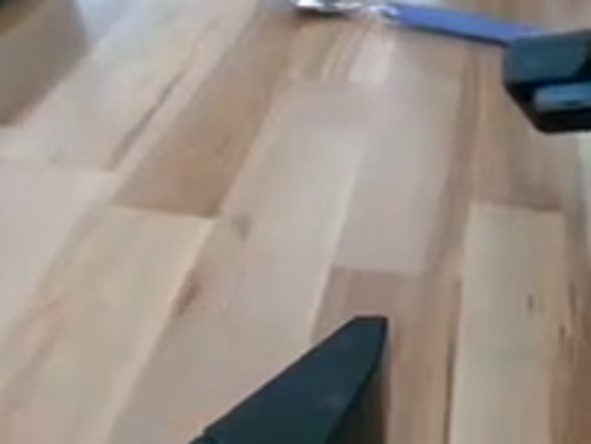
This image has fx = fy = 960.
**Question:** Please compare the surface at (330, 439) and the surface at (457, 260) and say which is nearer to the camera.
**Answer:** surface at (330, 439)

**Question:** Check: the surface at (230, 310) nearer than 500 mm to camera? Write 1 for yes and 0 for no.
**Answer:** 1

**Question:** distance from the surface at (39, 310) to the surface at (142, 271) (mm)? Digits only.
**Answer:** 33

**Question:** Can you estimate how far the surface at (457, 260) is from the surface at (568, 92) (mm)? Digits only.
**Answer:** 73

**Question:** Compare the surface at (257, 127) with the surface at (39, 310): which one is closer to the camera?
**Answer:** surface at (39, 310)

